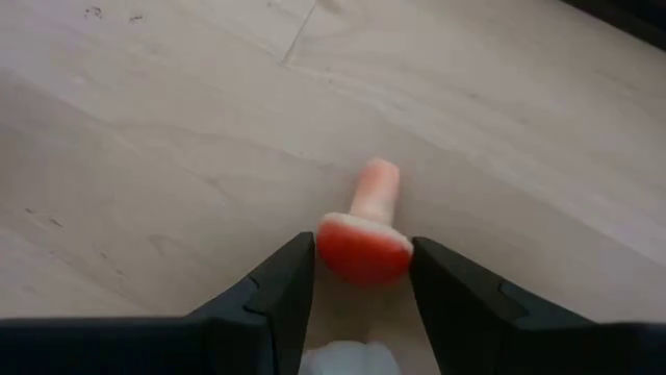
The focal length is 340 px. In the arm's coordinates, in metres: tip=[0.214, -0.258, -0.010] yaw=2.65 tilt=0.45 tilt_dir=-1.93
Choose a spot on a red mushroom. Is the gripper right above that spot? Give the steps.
Red mushroom: at (363, 239)
Spot straight below the gripper: (368, 245)
Gap right in the picture ≈ -0.002 m
Gap up in the picture ≈ 0.004 m
Picture right, in the arm's axes = (cos(yaw), sin(yaw)) = (cos(2.65), sin(2.65)) = (-0.882, 0.472)
Picture up, in the arm's axes = (-sin(yaw), cos(yaw)) = (-0.472, -0.882)
Move = gap right · picture right + gap up · picture up = -0.002 · (-0.882, 0.472) + 0.004 · (-0.472, -0.882) = (0.000, -0.004) m
New position = tip + move = (0.214, -0.258) + (0.000, -0.004) = (0.214, -0.262) m
Length of the move = √(0.000² + (-0.004)²) = 0.004 m
Lined up (within 0.02 m)? 0.004 < 0.02, so yes
